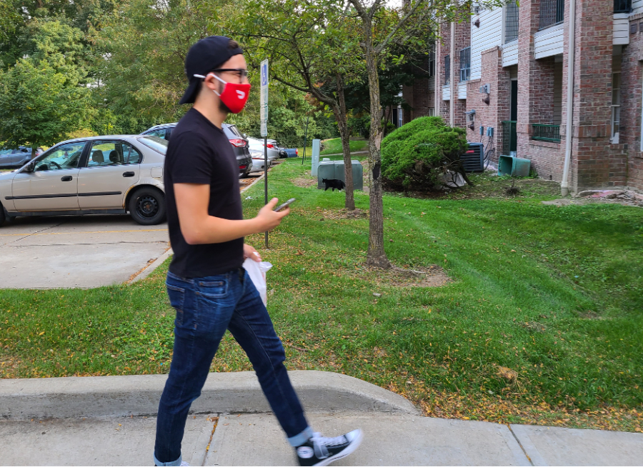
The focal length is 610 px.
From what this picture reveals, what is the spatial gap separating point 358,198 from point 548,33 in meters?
7.44

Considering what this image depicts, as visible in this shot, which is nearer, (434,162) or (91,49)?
(434,162)

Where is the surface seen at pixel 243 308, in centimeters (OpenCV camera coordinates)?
(-37, 36, 293)

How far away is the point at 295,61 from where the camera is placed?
1026cm

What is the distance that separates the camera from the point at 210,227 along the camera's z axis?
8.42ft

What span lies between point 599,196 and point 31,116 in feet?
53.0

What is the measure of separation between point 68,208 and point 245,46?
4.35 meters

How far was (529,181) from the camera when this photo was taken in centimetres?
1631

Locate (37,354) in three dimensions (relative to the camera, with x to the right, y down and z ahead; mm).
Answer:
(-2109, 900, 4543)

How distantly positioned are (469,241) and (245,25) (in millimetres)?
4492

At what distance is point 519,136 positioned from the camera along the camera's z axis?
1850 cm

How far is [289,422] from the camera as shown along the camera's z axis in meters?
3.04

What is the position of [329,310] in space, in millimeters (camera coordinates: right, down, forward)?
(73, 688, 5430)

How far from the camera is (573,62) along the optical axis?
45.6 feet

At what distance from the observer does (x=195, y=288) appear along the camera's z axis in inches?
106

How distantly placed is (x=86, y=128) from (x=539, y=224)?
2372cm

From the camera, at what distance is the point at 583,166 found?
13797 millimetres

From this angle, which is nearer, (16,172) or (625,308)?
(625,308)

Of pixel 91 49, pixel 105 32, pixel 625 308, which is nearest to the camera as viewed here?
pixel 625 308

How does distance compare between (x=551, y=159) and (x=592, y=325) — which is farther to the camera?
(x=551, y=159)

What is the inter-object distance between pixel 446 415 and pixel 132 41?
76.8 ft

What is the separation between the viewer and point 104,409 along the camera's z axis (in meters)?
3.86

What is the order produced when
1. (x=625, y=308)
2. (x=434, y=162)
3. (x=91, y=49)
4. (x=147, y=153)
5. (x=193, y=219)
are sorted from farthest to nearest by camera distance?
(x=91, y=49) → (x=434, y=162) → (x=147, y=153) → (x=625, y=308) → (x=193, y=219)
